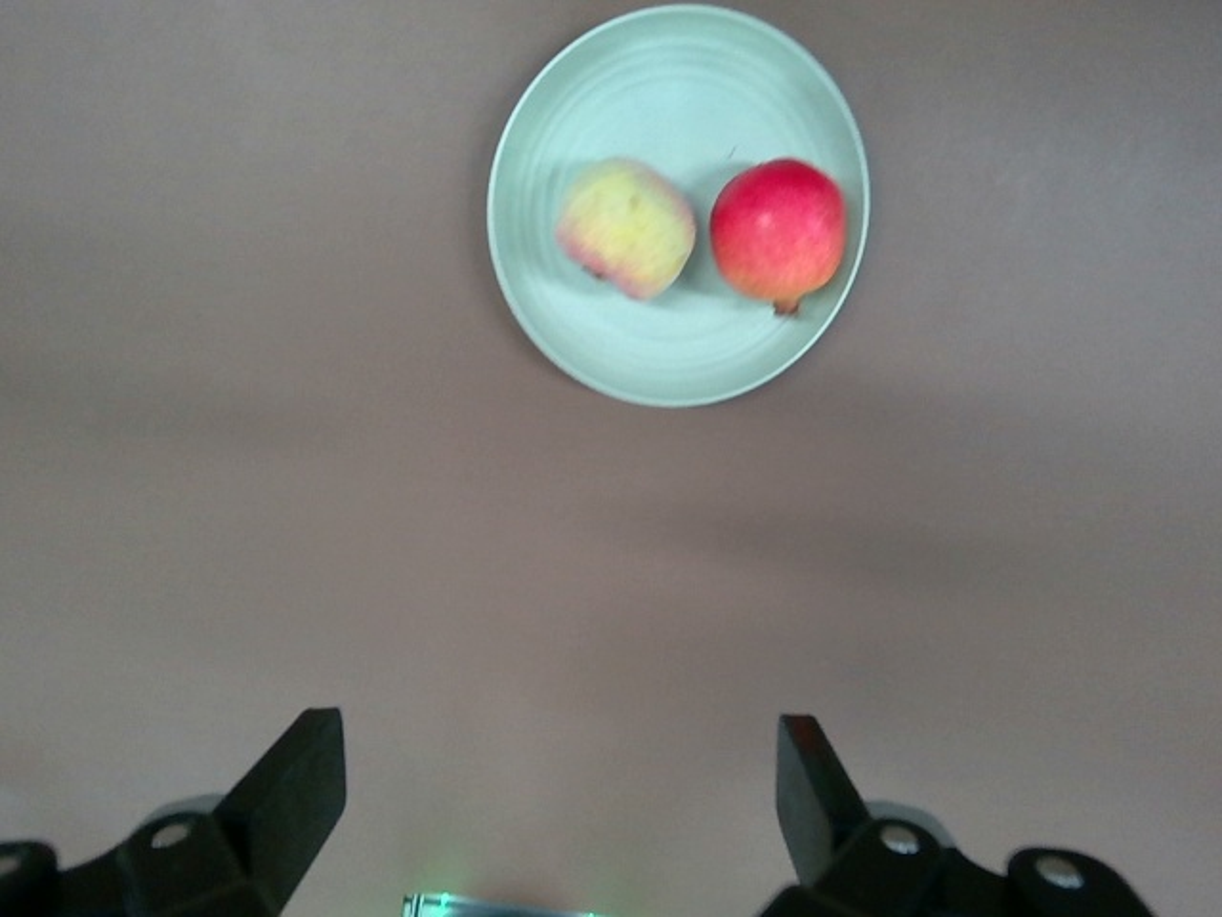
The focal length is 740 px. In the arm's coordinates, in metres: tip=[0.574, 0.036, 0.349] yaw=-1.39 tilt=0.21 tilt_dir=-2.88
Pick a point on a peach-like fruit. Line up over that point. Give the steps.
Peach-like fruit: at (627, 226)
Where the gripper would land: (583, 385)
Gap right in the image ≈ 0.027 m
Gap up in the image ≈ 0.102 m
Image right, in the arm's axes = (cos(yaw), sin(yaw)) = (cos(-1.39), sin(-1.39)) = (0.180, -0.984)
Image up, in the arm's axes = (-sin(yaw), cos(yaw)) = (0.984, 0.180)
Move = gap right · image right + gap up · image up = 0.027 · (0.180, -0.984) + 0.102 · (0.984, 0.180) = (0.105, -0.008) m
New position = tip + move = (0.574, 0.036) + (0.105, -0.008) = (0.679, 0.028) m
Distance to move = √(0.105² + (-0.008)²) = 0.105 m
Lined up before the move (within 0.02 m)? 0.105 ≥ 0.02, so no
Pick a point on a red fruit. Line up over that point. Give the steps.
Red fruit: at (778, 234)
Where the gripper would land: (583, 385)
Gap right in the image ≈ 0.107 m
Gap up in the image ≈ 0.097 m
Image right, in the arm's axes = (cos(yaw), sin(yaw)) = (cos(-1.39), sin(-1.39)) = (0.180, -0.984)
Image up, in the arm's axes = (-sin(yaw), cos(yaw)) = (0.984, 0.180)
Move = gap right · image right + gap up · image up = 0.107 · (0.180, -0.984) + 0.097 · (0.984, 0.180) = (0.115, -0.088) m
New position = tip + move = (0.574, 0.036) + (0.115, -0.088) = (0.689, -0.052) m
Distance to move = √(0.115² + (-0.088)²) = 0.145 m
Lined up before the move (within 0.02 m)? 0.145 ≥ 0.02, so no
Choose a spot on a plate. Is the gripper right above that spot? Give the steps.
Plate: at (669, 77)
Where the gripper would land: (583, 385)
Gap right in the image ≈ 0.054 m
Gap up in the image ≈ 0.185 m
Image right, in the arm's axes = (cos(yaw), sin(yaw)) = (cos(-1.39), sin(-1.39)) = (0.180, -0.984)
Image up, in the arm's axes = (-sin(yaw), cos(yaw)) = (0.984, 0.180)
Move = gap right · image right + gap up · image up = 0.054 · (0.180, -0.984) + 0.185 · (0.984, 0.180) = (0.192, -0.020) m
New position = tip + move = (0.574, 0.036) + (0.192, -0.020) = (0.766, 0.016) m
Distance to move = √(0.192² + (-0.020)²) = 0.193 m
Lined up (within 0.02 m)? 0.193 ≥ 0.02, so no
